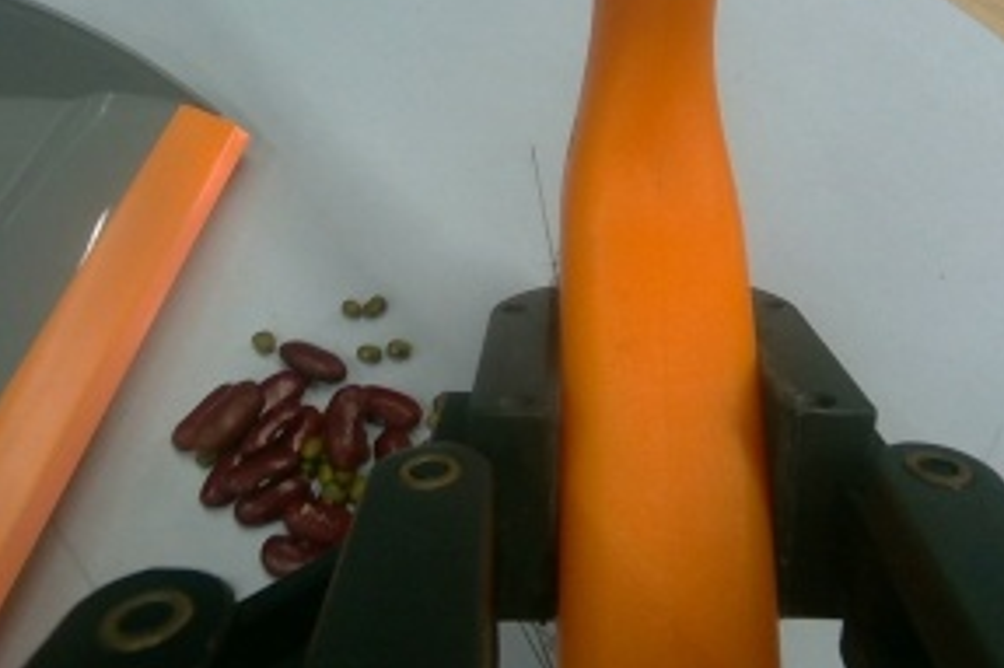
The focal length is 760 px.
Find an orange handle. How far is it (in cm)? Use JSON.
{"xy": [666, 501], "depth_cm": 7.8}
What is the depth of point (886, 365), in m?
0.191
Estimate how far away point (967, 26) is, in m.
0.257
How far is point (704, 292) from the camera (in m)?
0.091
